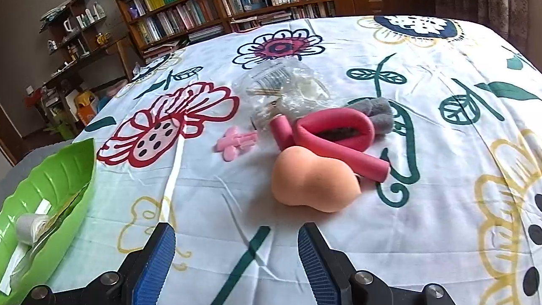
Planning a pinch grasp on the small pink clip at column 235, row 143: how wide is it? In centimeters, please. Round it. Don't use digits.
Three centimetres.
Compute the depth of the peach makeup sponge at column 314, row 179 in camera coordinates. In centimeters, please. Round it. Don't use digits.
Fifteen centimetres.
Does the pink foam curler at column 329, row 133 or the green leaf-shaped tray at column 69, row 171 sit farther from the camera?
The green leaf-shaped tray.
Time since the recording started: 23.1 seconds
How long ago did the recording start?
23.1 seconds ago
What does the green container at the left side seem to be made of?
Plastic
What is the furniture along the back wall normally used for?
It is a bookcase, used for storing books.
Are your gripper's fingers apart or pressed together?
The gripper's fingers are apart, with a gap between them.
